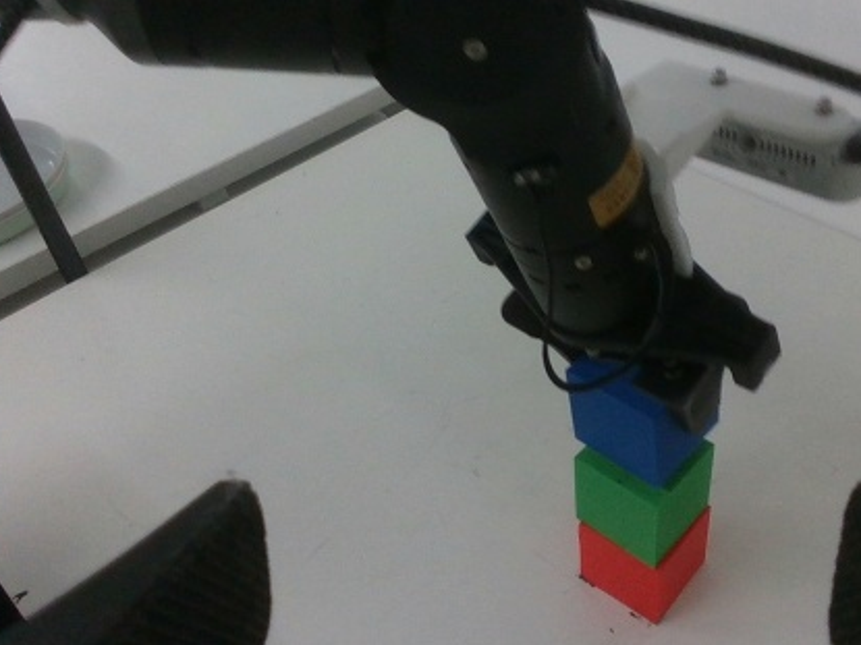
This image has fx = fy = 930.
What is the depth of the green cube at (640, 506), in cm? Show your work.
Physical span ≈ 6.5 cm
Edge pixels: (578, 510), (707, 503)
Span in pixels = √((707 − 578)² + (510 − 503)²) = 129 px
Distance = focal length × physical span ÷ span in pixels = 930 × 6.5 ÷ 129 = 46.9 cm
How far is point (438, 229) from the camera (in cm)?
78.8
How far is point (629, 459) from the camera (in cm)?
43.5
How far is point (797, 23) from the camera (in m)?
0.68
